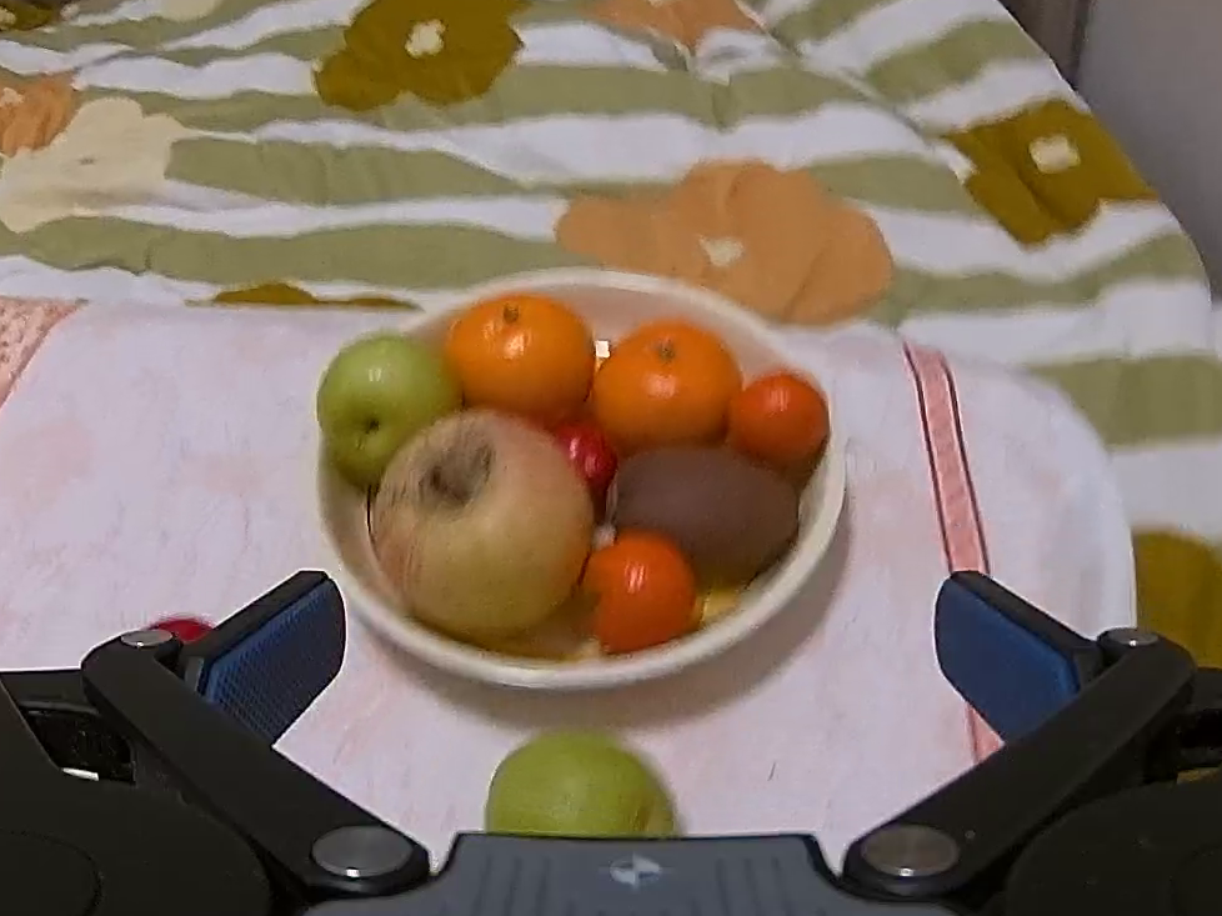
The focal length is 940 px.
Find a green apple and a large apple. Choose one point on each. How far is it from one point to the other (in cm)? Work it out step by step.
Green apple: at (385, 389), depth ~ 32.1 cm
Large apple: at (482, 519), depth ~ 27.7 cm
Difference in the image plane ~ 5.7 cm
Depth difference = 32.1 - 27.7 = 4.4 cm
Distance = sqrt(difference in the image plane**2 + depth difference**2) = sqrt(5.7**2 + 4.4**2) = 7.2 cm
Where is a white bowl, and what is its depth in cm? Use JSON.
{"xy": [621, 293], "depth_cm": 40.8}
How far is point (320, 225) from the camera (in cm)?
81.4
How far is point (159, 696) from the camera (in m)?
0.076
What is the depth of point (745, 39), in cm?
106.2
